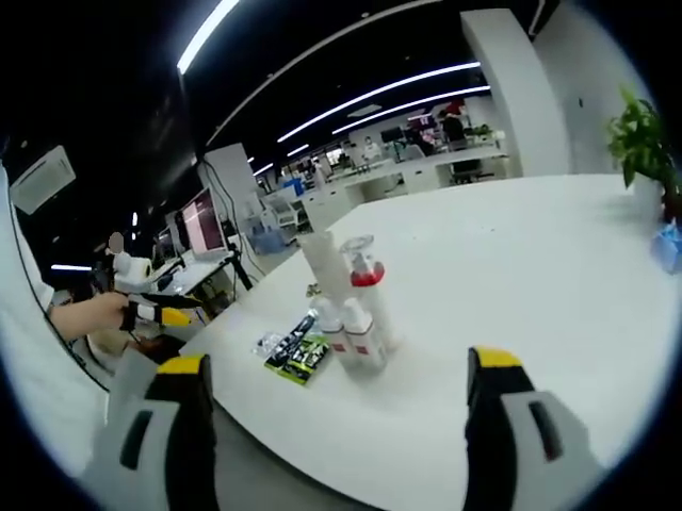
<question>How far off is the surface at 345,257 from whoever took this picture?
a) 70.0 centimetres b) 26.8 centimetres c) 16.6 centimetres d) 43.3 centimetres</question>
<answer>b</answer>
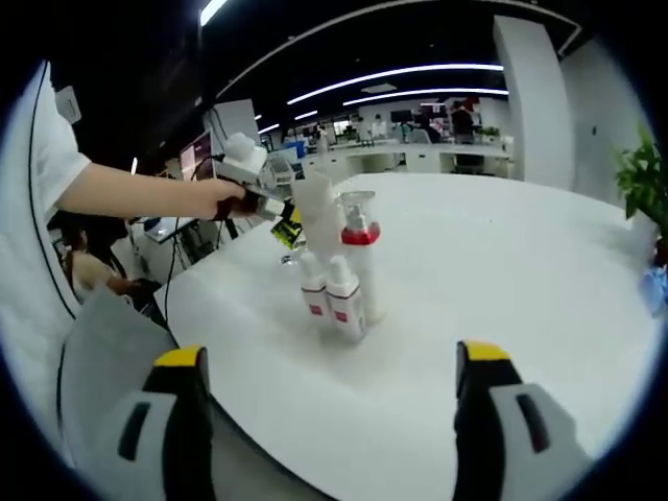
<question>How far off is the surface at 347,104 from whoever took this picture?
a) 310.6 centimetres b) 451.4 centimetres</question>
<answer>b</answer>
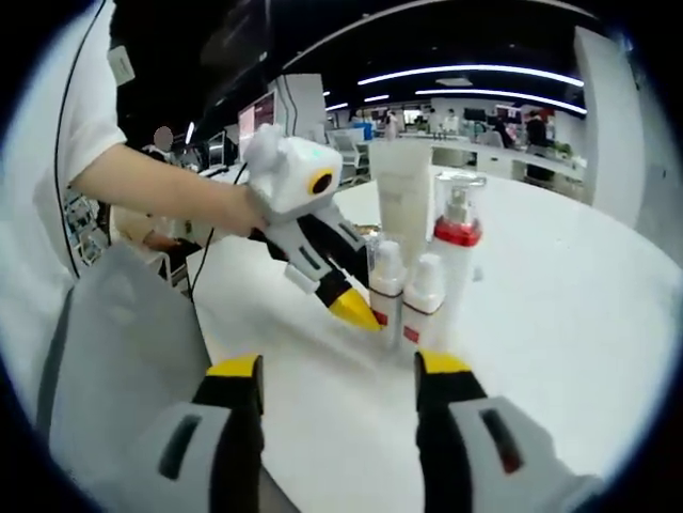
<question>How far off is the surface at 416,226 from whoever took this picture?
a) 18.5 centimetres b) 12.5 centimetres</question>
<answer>a</answer>
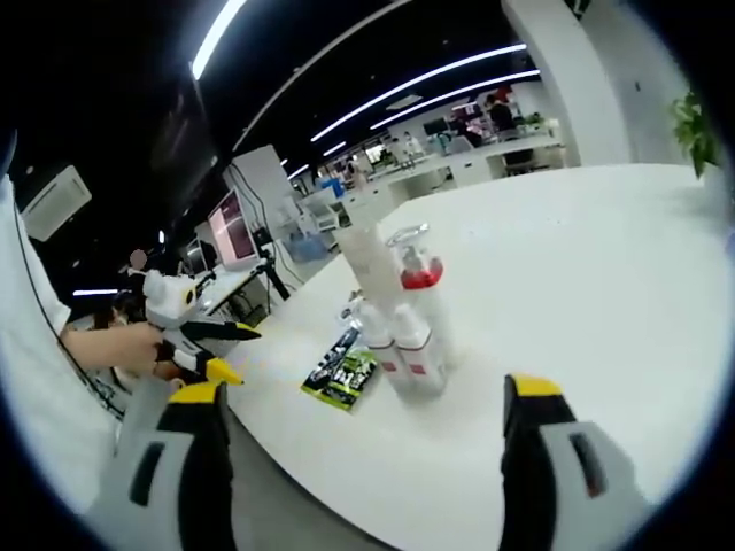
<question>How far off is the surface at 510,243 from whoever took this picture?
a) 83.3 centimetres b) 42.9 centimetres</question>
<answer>b</answer>
